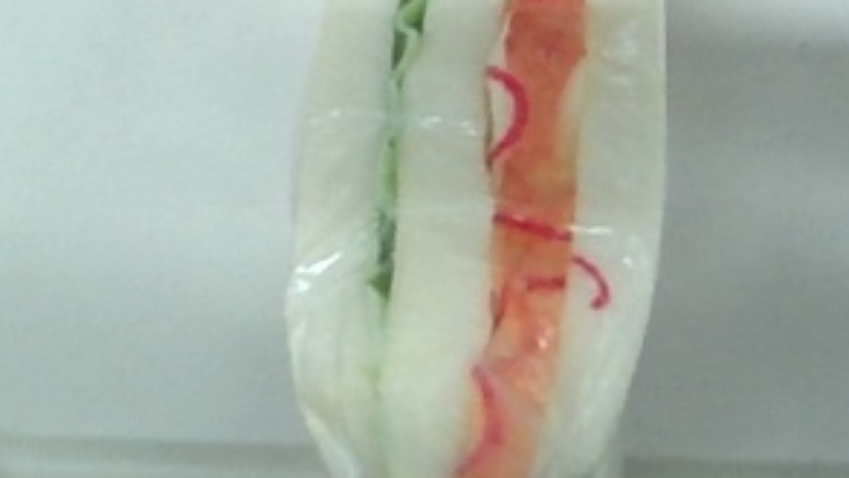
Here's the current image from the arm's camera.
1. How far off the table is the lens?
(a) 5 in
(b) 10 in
(b) 10 in
